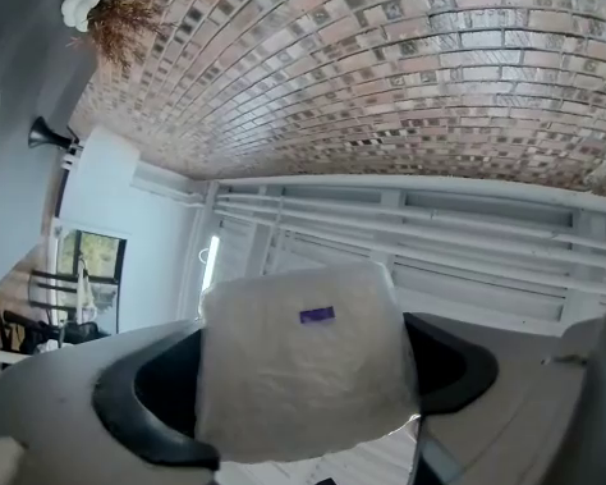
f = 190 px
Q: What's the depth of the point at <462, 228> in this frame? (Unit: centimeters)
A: 113.9 cm
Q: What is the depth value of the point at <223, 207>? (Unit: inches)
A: 119.4 in
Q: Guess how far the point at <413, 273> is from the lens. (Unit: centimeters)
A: 160.8 cm
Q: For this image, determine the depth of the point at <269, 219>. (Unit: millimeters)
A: 2238 mm
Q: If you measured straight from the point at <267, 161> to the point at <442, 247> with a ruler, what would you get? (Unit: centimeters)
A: 164.4 cm
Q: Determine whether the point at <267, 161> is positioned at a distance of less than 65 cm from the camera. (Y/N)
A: N
